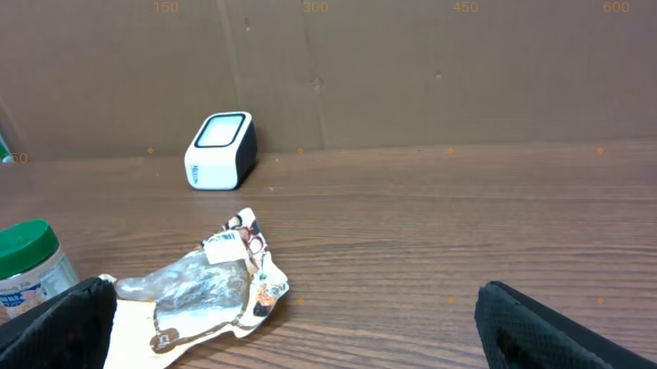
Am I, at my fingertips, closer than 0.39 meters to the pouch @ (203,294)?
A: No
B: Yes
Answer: B
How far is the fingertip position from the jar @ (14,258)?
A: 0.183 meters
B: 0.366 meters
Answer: B
